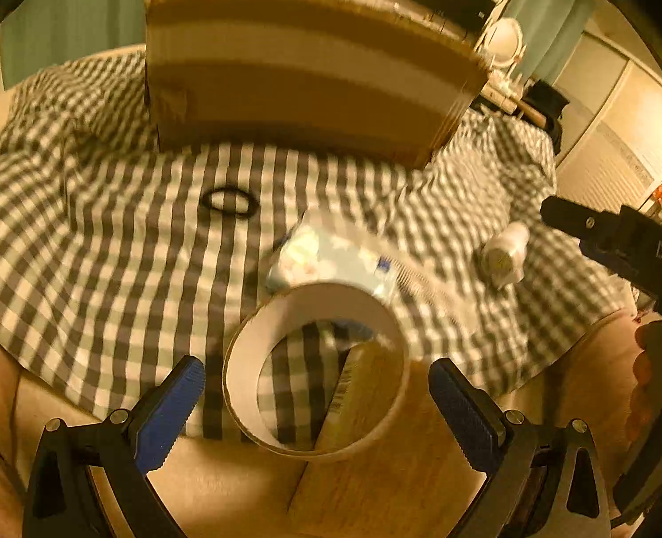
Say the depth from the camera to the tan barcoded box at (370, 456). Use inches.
4.0 inches from the camera.
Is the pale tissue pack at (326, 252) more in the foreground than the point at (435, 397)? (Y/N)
N
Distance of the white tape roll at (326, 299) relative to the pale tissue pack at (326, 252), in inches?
I'd say 1.4 inches.
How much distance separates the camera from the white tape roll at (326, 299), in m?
Roughly 0.140 metres from the viewpoint.
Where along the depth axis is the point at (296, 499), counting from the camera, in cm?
Looks like 9.5 centimetres.
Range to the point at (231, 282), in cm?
About 15.7 centimetres.
